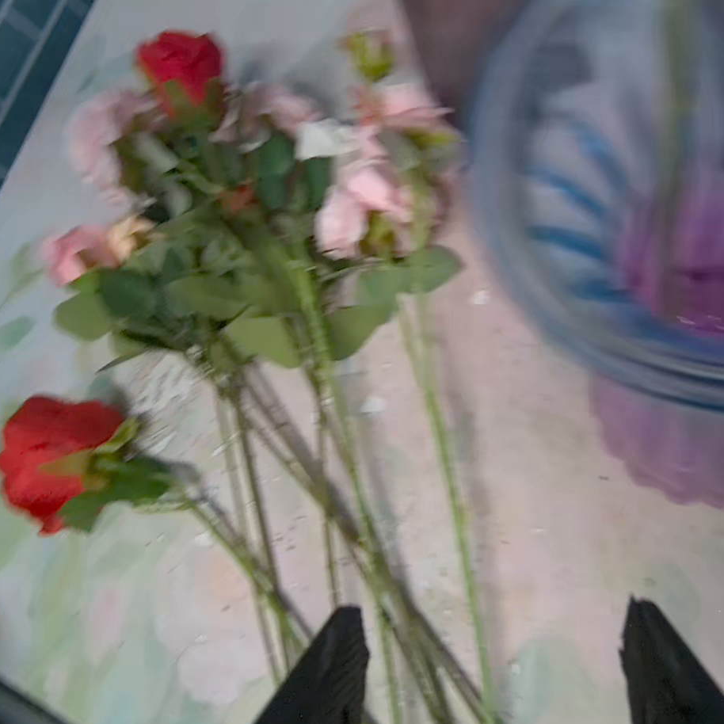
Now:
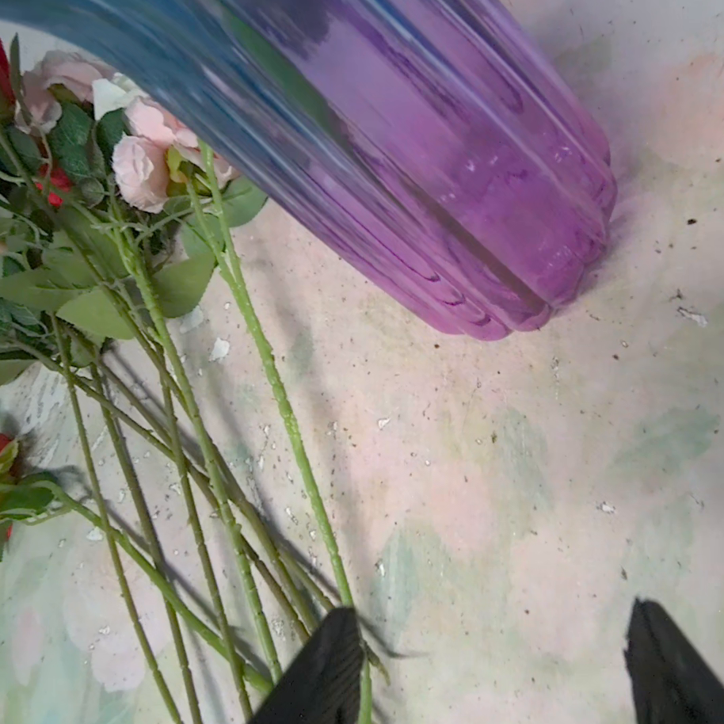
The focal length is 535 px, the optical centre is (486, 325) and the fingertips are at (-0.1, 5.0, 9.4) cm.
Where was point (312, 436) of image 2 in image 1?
[461, 520]
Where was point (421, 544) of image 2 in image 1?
[560, 657]
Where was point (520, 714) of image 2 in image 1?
out of view
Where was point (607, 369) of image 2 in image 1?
out of view
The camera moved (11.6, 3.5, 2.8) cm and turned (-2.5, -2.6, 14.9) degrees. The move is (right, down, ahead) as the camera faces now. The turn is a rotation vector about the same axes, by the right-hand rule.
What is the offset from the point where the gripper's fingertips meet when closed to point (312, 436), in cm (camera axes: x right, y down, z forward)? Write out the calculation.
Match in image 1: (461, 520)
Lens distortion: small
Without the rotation = (461, 520) rotated by (2.5, 2.6, -14.9) degrees = (532, 491)
Disparity in x = 532 − 312 = 220 px
Pixels from centre = 532 − 486 = 46 px
Depth = (focal length × move right − pixels from centre × move ahead) ÷ disparity = (535 × 11.6 − 46 × 2.8) ÷ 220 = (6206 − 128.8) ÷ 220 = 6077.2 ÷ 220 = 27.6 cm
Right of the camera ≈ -9.0 cm
Down from the camera ≈ 5.3 cm
From the fingertips = (right, down, depth) − fingertips = (-9.0, 5.3, 27.6) − (-0.1, 5.0, 9.4) = (-8.9, 0.3, 18.2) cm
Between the fingers? no
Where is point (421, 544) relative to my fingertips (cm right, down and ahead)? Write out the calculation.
Match in image 1: (560, 657)
Lens distortion: small
Without the rotation = (560, 657) rotated by (2.5, 2.6, -14.9) degrees = (662, 597)
Disparity in x = 662 − 421 = 241 px
Pixels from centre = 662 − 486 = 176 px
Depth = (focal length × move right − pixels from centre × move ahead) ÷ disparity = (535 × 11.6 − 176 × 2.8) ÷ 241 = (6206 − 492.8) ÷ 241 = 5713.2 ÷ 241 = 23.7 cm
Right of the camera ≈ -2.9 cm
Down from the camera ≈ 9.0 cm
From the fingertips = (right, down, depth) − fingertips = (-2.9, 9.0, 23.7) − (-0.1, 5.0, 9.4) = (-2.8, 4.0, 14.3) cm
Between the fingers? no
